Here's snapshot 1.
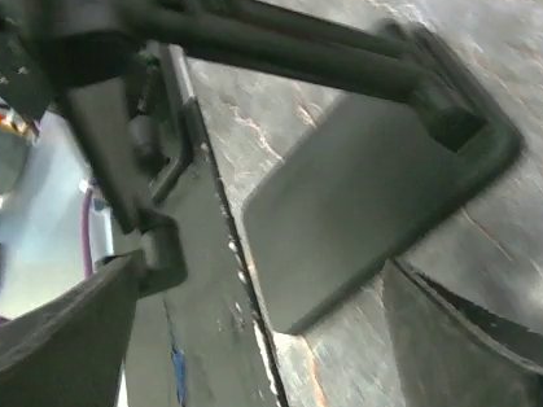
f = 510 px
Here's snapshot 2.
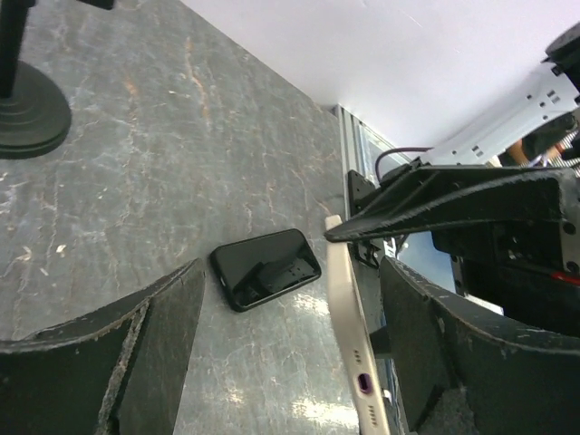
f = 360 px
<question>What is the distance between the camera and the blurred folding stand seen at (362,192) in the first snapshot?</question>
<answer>18.4 centimeters.</answer>
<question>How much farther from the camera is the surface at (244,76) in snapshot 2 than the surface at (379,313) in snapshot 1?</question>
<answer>43.7 centimeters.</answer>
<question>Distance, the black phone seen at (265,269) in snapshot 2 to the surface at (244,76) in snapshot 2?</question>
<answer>36.6 centimeters.</answer>
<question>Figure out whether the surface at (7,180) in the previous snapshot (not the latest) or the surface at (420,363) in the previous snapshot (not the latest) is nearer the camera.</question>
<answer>The surface at (420,363) in the previous snapshot (not the latest).</answer>
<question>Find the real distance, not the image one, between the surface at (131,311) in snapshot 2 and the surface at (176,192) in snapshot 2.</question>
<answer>33.0 centimeters.</answer>
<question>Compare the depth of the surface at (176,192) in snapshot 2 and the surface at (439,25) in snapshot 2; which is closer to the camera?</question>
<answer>The surface at (176,192) in snapshot 2.</answer>
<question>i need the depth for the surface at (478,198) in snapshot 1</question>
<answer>15.4 centimeters.</answer>
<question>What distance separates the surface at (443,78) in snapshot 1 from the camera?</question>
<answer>15.5 centimeters.</answer>
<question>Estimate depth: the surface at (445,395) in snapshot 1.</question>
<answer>10.0 centimeters.</answer>
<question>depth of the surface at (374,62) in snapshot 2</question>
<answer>72.5 centimeters.</answer>
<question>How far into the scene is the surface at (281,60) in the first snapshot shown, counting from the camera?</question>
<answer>13.2 centimeters.</answer>
